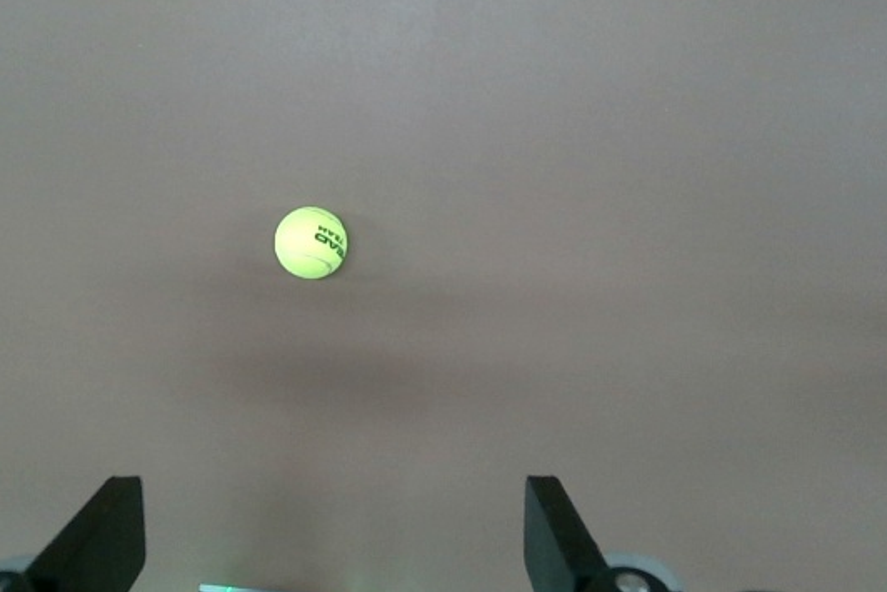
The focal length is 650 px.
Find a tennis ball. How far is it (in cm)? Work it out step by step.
Pixel: (310, 234)
Opposite edges: (275, 242), (345, 242)
Span in the image = 345 - 275 = 70 px
Actual span ~ 6.2 cm
Distance from the camera = focal length * actual span / span in the image = 650 * 6.2 / 70 = 57.6 cm
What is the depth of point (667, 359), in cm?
63.9
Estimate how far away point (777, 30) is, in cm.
57.9
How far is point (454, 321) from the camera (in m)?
0.636
